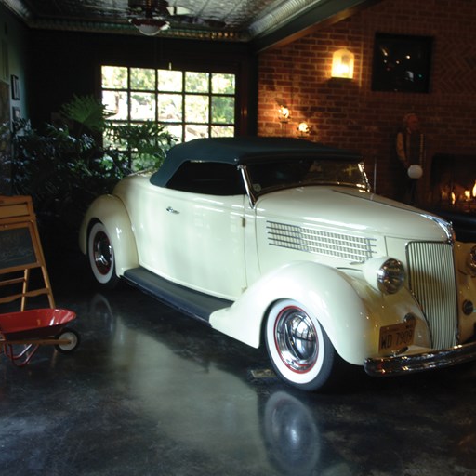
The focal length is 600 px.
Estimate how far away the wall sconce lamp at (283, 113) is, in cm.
846.9
